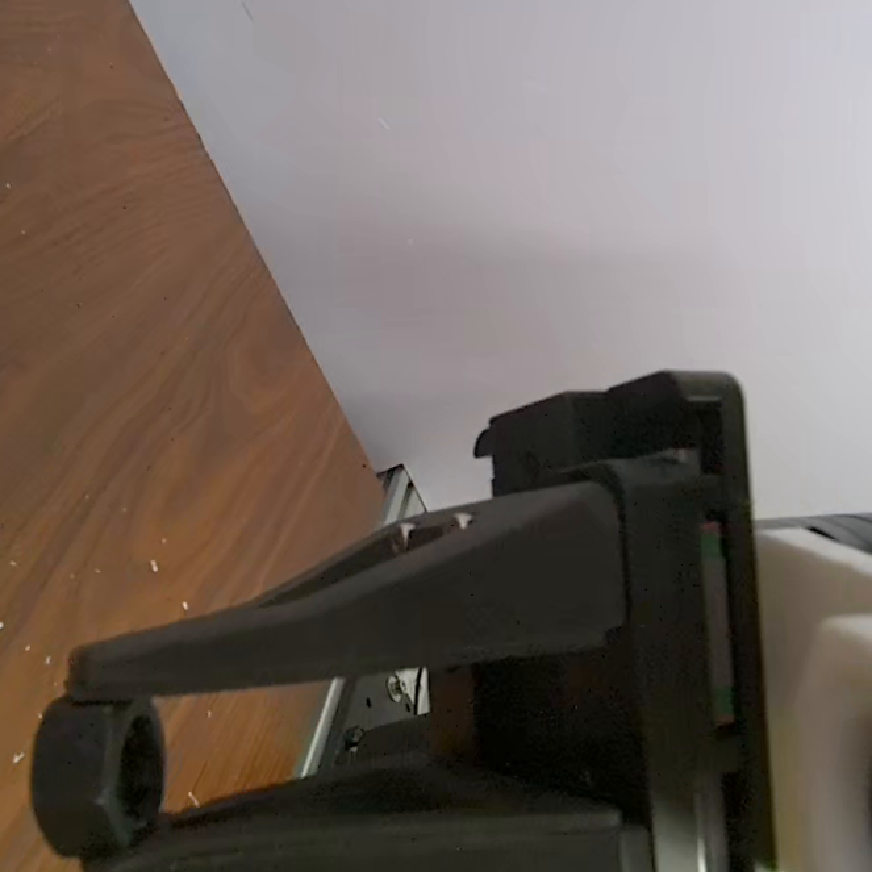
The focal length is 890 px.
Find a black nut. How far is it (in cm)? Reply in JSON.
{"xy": [103, 752], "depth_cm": 12.1}
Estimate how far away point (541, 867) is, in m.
0.12
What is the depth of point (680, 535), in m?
0.13
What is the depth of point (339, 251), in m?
0.63
